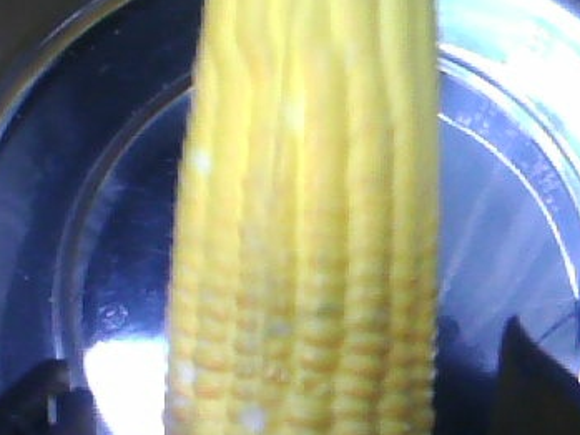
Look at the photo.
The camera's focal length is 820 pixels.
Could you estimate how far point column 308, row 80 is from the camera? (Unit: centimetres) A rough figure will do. About 11cm
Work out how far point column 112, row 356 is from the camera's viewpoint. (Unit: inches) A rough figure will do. About 8in
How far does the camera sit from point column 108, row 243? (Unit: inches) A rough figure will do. About 8in
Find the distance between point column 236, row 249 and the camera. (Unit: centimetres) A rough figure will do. About 11cm
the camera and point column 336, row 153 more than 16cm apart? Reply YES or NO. NO
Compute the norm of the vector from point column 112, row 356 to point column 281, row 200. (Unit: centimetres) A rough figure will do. About 10cm
